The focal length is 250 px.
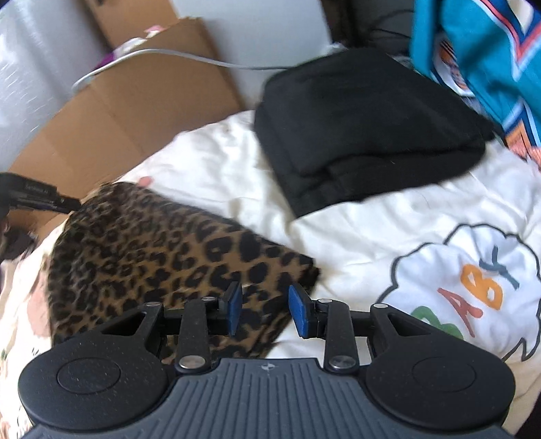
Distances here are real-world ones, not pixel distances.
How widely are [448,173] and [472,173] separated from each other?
0.104ft

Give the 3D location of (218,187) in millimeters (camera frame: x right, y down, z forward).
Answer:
(-65, -40, 310)

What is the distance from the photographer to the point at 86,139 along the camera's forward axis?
0.437 m

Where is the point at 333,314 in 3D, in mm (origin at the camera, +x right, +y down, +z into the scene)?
(24, 36, 91)

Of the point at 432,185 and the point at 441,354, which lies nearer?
the point at 441,354

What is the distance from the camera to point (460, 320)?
0.127m

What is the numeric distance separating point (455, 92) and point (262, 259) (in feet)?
1.179

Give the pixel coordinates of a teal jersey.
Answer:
[478,47]

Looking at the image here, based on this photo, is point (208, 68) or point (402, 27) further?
point (402, 27)

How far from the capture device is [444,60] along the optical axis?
10.04 inches

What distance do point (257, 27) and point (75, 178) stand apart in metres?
0.546

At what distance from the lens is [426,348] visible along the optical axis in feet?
0.178

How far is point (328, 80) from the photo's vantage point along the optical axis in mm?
325

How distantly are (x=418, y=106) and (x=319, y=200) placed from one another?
17.3 cm

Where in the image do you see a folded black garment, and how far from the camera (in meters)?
(368, 132), 0.234 meters

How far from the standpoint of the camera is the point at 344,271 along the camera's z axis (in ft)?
0.620

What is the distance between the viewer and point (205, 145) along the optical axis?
1.230 feet

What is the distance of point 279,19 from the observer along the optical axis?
13.52 inches

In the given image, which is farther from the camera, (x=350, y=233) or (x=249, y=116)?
(x=249, y=116)

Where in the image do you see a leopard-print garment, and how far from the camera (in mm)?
(152, 242), 278 mm
